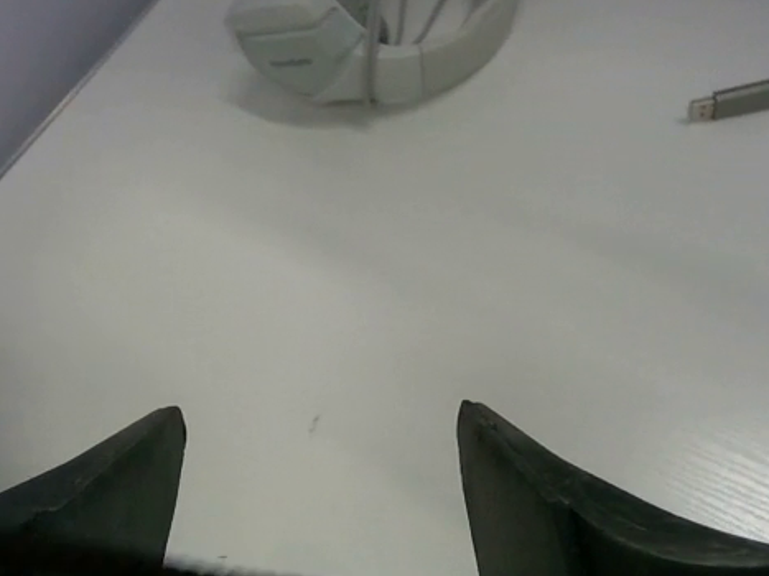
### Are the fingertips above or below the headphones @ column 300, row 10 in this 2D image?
Below.

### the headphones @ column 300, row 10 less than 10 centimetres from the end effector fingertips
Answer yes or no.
No.

